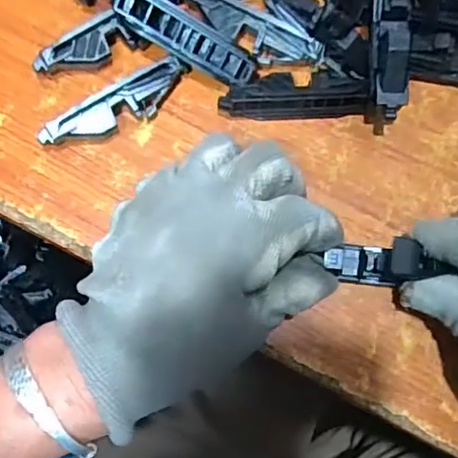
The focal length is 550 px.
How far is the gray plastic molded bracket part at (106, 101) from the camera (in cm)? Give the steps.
Edge pixels: (42, 144), (186, 69)
Physical size ≈ 8.3 cm
Size in the image = √((186 - 42)² + (144 - 69)²) = 162 px
Distance from the camera = focal length × physical size / size in the image = 550 × 8.3 / 162 = 28.2 cm
